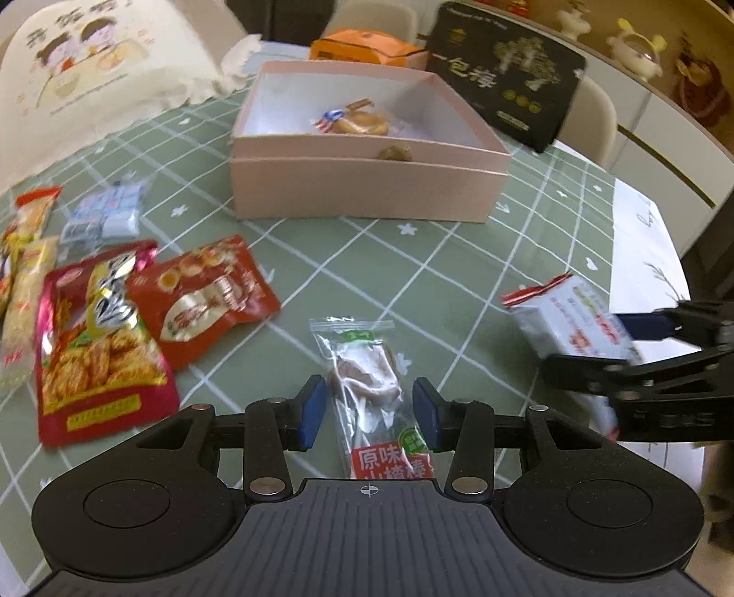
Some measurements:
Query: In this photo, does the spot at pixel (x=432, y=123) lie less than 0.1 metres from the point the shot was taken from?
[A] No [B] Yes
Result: [A]
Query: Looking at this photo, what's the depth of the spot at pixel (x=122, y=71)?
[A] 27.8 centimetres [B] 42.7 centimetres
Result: [A]
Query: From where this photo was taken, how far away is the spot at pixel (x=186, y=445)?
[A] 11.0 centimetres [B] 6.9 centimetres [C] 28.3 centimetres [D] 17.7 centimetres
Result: [B]
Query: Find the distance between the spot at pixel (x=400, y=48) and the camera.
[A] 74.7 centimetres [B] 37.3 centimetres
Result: [B]
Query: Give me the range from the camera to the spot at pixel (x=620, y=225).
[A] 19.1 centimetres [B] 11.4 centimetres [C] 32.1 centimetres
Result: [C]
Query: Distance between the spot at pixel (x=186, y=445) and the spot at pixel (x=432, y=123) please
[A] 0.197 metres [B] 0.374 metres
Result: [B]
